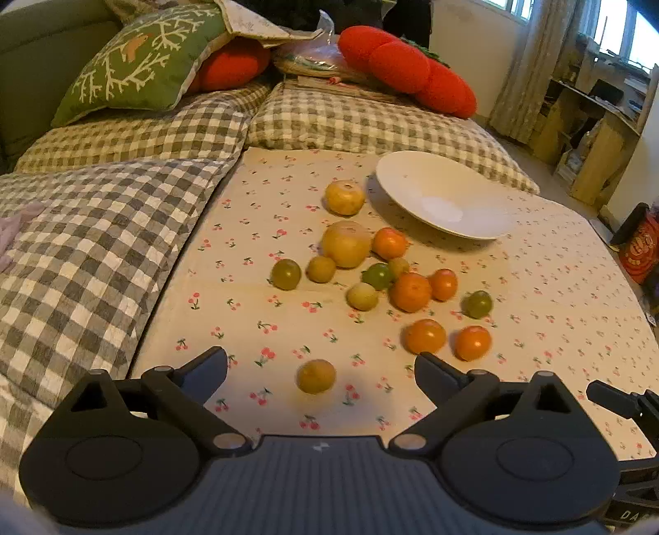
Carrying the green cushion at 149,63 to the yellow-green round fruit at 321,268 means a horizontal move to the right in the frame.
For the green cushion at 149,63 versus the white plate at 435,188 in the camera frame, the vertical direction is up.
Horizontal move in the image needed to bring the white plate at 435,188 to the green cushion at 149,63: left.
In terms of distance from the viewer, the white plate at 435,188 is, compared with the yellow-green round fruit at 321,268, farther.
In image terms, the vertical direction the green cushion at 149,63 must move to reach the yellow-green round fruit at 321,268 is down.
